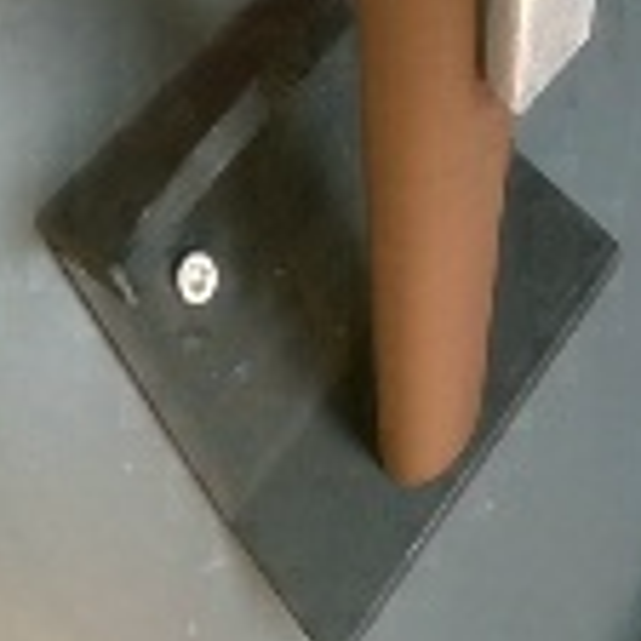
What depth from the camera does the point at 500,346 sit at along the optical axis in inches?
9.83

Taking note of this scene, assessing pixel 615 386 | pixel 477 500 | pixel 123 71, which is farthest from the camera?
pixel 615 386

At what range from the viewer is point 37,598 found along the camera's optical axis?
0.232 meters

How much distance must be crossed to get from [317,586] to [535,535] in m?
0.100

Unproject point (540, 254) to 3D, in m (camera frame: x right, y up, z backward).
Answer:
(0.065, 0.014, -0.258)

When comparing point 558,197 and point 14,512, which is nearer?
point 14,512

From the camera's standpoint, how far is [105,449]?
0.768 ft

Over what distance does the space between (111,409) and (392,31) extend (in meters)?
0.130

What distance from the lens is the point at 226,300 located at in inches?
9.28

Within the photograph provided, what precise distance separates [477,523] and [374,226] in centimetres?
14.2

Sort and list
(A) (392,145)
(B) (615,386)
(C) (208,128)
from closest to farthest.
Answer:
(A) (392,145) < (C) (208,128) < (B) (615,386)

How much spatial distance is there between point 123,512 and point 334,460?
54 millimetres

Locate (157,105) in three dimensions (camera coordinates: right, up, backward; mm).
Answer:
(-40, 40, -224)

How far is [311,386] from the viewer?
250 mm

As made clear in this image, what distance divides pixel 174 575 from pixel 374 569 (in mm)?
53

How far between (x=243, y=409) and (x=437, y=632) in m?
0.092

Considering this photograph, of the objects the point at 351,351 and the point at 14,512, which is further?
the point at 351,351

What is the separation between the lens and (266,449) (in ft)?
0.807

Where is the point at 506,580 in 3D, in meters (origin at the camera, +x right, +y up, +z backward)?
(0.062, -0.064, -0.299)

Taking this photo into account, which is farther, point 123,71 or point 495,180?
point 123,71

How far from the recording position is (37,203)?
22.0cm

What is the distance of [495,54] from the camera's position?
12.5cm

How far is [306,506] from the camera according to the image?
242mm
